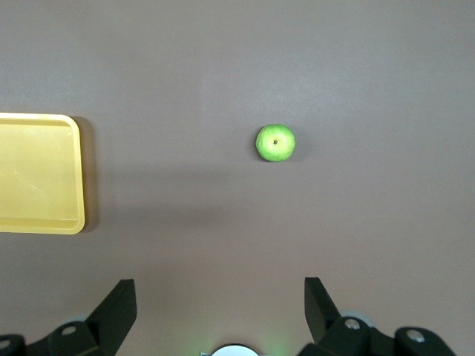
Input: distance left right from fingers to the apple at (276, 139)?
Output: Centering the tool tip on the apple at (276, 139) calls for a sideways translation of 3.4in to the right.
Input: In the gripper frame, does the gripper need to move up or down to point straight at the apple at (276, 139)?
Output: In the tool frame, pointing straight at the apple at (276, 139) requires the gripper to move up.
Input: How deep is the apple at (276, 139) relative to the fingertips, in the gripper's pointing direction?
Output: The fingertips would come level with the apple at (276, 139) after a forward move of 15.9in.
